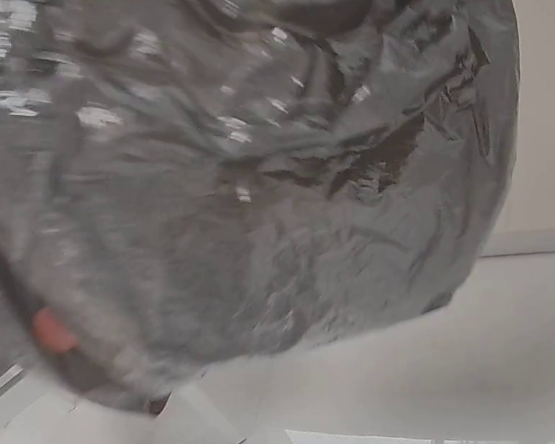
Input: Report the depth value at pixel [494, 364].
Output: Around 566 mm
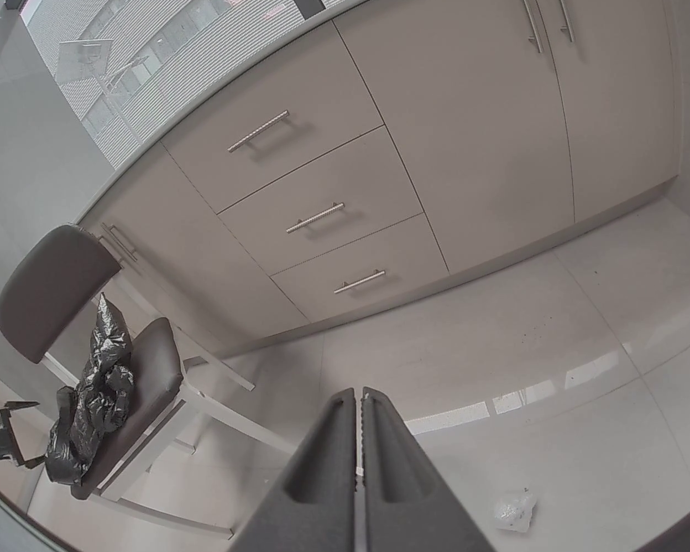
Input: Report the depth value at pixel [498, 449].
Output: Around 497 mm
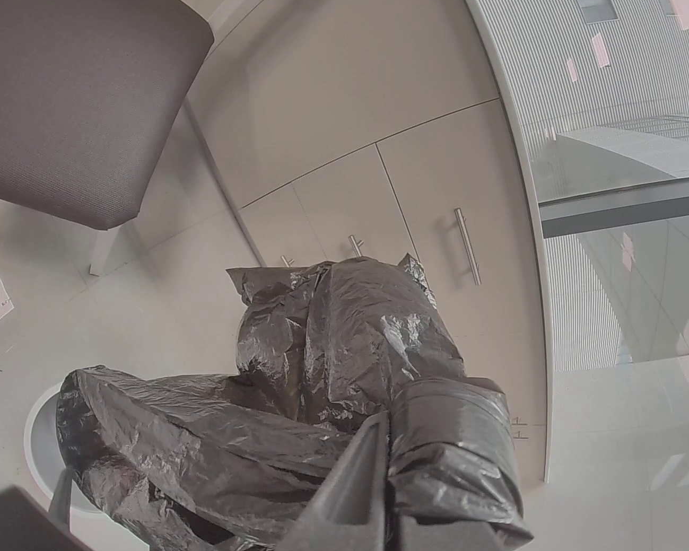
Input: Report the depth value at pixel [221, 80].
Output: Around 551 mm
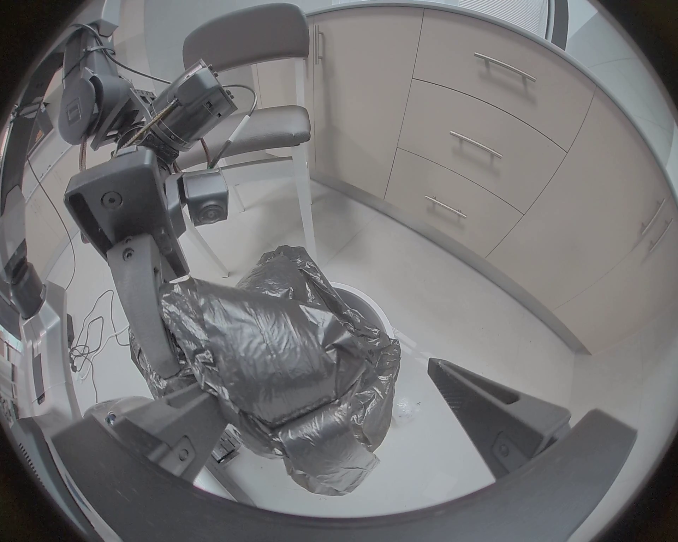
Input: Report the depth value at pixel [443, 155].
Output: Around 432 mm
